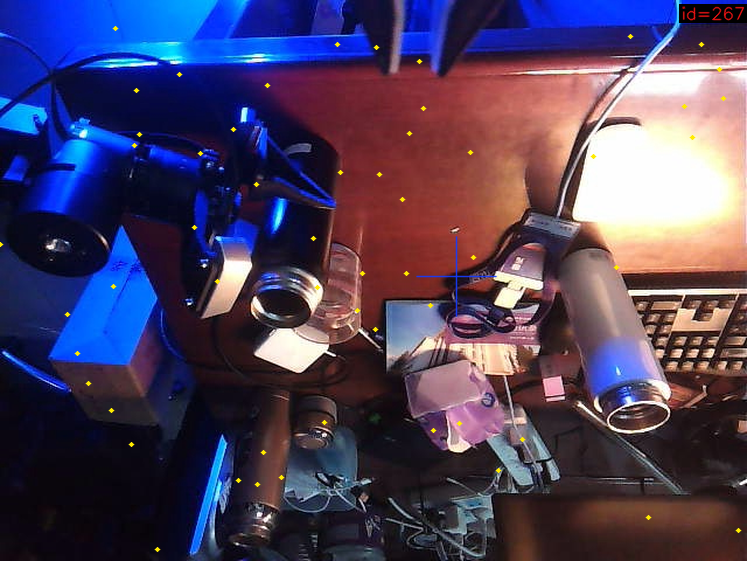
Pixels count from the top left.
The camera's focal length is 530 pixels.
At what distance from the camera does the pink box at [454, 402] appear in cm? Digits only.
70.3
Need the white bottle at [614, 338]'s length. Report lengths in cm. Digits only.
20.6
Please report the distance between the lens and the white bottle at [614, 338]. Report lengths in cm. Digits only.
51.8
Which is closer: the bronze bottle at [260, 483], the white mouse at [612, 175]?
white mouse
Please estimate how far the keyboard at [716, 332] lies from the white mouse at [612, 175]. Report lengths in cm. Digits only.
28.6
